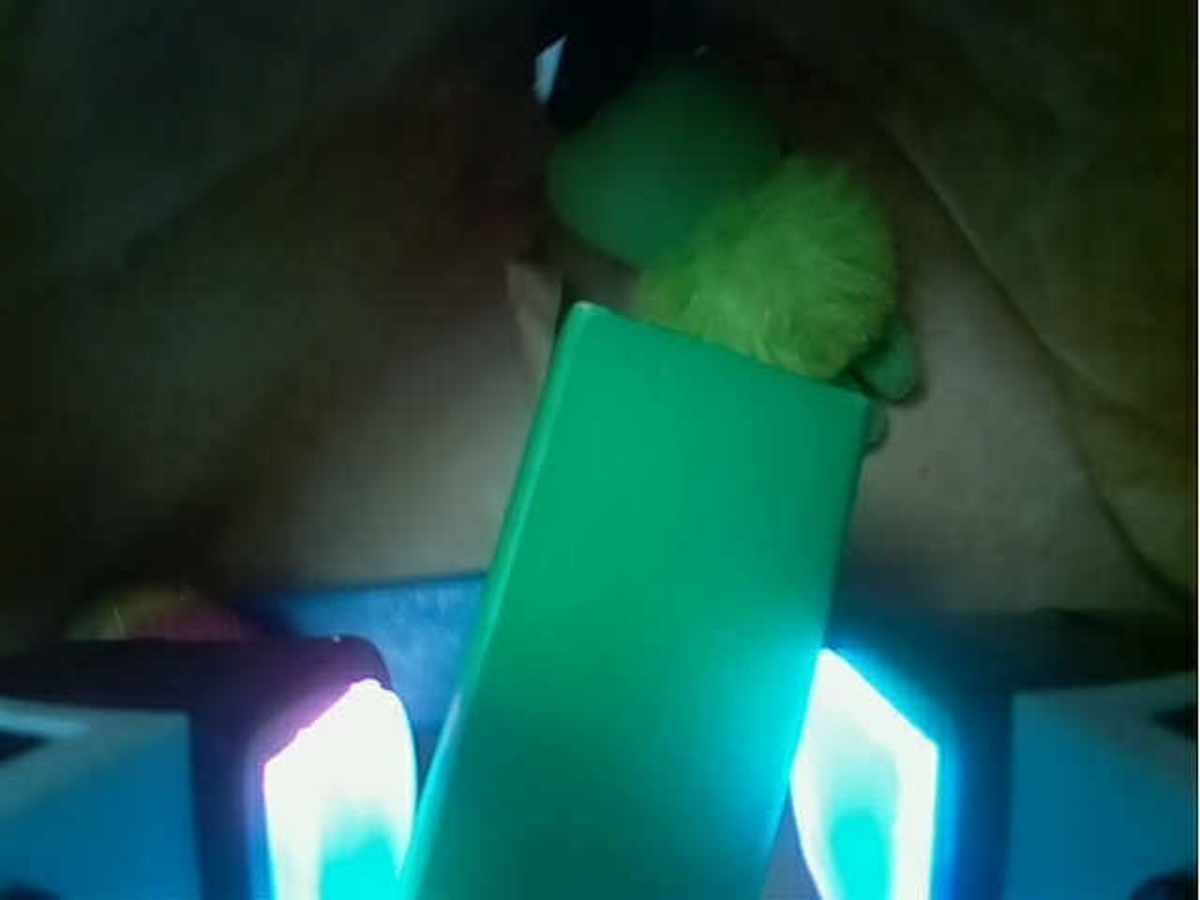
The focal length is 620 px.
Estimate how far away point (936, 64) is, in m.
0.083
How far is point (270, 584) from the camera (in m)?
0.148
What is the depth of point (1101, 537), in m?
0.116
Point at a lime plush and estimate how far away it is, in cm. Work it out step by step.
Location: (779, 261)
Opposite edges: (714, 208), (852, 363)
Span in the image = √((852 − 714)² + (363 − 208)²) = 208 px
Actual span ≈ 3.6 cm
Depth = focal length × actual span / span in the image = 620 × 3.6 / 208 = 10.7 cm
